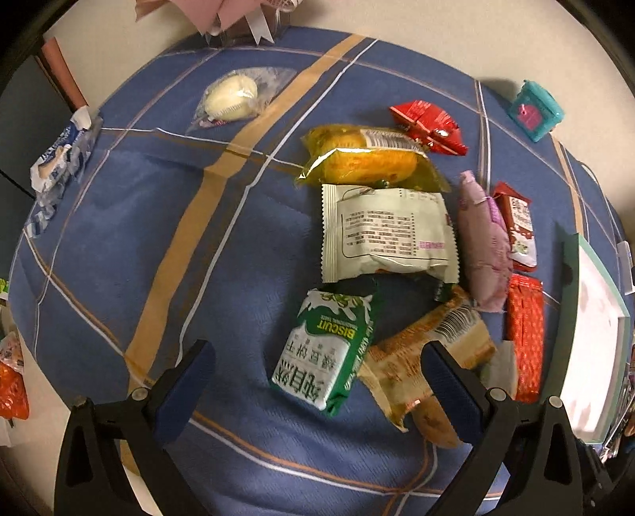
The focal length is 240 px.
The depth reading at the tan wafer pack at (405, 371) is 0.11 m.
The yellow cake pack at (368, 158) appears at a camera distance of 0.15 m.
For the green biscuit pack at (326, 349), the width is 0.04 m.
